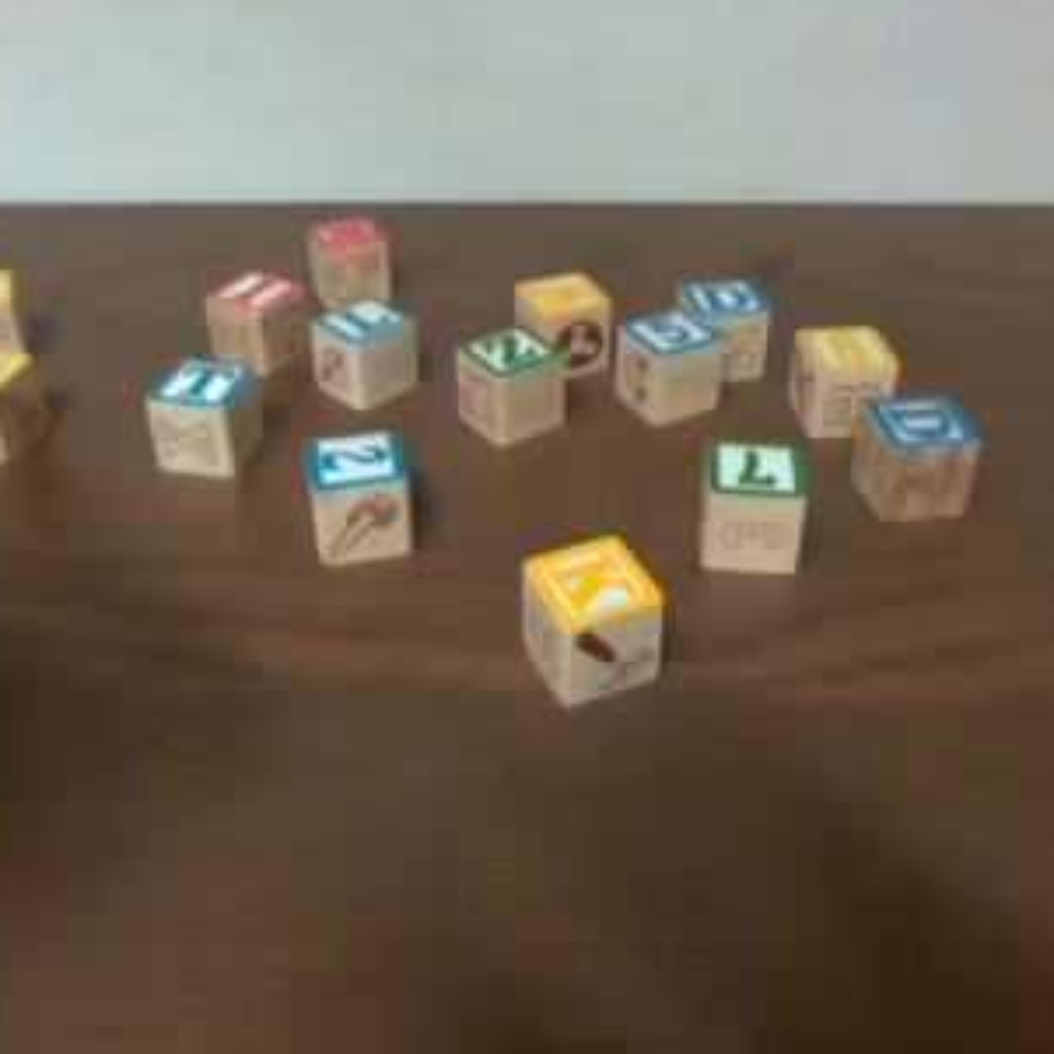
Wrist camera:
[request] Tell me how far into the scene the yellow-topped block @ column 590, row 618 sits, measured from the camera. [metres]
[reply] ~0.302 metres
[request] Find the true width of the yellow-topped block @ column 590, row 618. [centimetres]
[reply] ~4.3 centimetres
